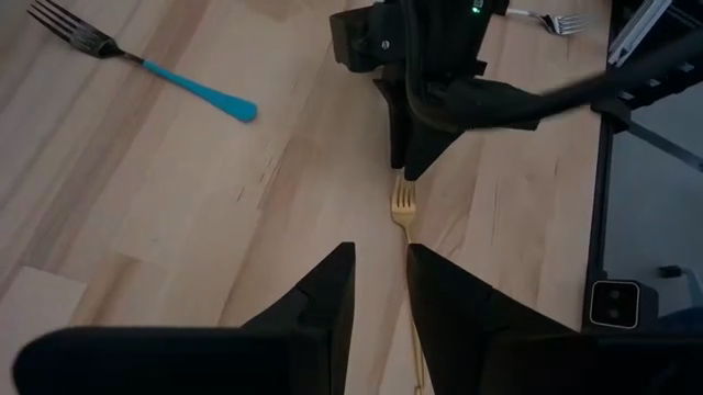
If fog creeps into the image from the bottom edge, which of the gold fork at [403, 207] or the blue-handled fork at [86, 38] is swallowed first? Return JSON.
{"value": "the gold fork"}
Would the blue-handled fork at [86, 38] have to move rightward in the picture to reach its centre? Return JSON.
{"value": "yes"}
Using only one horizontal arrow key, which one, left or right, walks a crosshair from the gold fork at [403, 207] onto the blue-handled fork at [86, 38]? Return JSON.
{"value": "left"}
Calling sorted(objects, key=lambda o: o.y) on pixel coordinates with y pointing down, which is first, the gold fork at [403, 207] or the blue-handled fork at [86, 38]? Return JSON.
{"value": "the blue-handled fork"}
